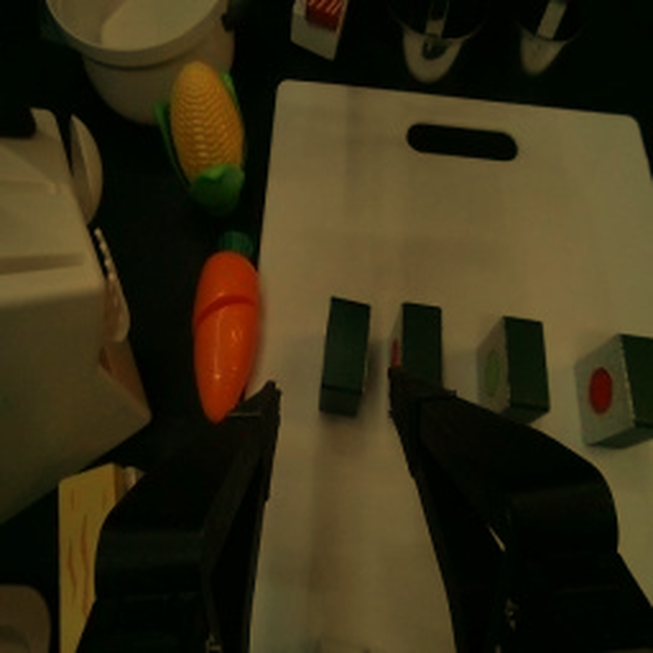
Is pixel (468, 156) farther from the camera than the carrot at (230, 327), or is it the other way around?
Pixel (468, 156)
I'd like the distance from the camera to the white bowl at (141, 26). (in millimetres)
Approximately 299 millimetres
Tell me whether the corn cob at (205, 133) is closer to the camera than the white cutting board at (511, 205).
Yes
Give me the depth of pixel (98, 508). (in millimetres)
Approximately 187 millimetres
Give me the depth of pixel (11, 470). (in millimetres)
Approximately 189 millimetres
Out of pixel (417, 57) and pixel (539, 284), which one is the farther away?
Pixel (417, 57)
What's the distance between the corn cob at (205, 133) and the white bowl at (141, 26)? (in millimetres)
Approximately 122 millimetres
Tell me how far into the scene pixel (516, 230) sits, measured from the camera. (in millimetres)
Approximately 283 millimetres
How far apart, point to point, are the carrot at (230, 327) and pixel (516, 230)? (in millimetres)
Approximately 204 millimetres
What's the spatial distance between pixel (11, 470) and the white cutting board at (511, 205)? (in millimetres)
Approximately 324 millimetres
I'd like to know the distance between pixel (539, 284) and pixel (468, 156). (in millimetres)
Approximately 89 millimetres
